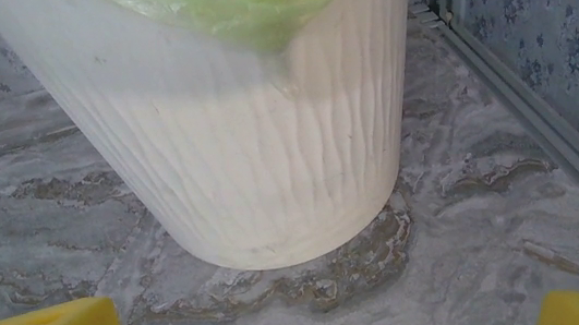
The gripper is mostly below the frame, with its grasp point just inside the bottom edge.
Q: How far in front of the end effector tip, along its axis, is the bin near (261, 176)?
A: About 14.1cm along the axis.
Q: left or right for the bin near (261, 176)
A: Left!
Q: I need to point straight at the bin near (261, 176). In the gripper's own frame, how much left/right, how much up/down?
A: Move the gripper 3.6cm to the left and 4.0cm down.
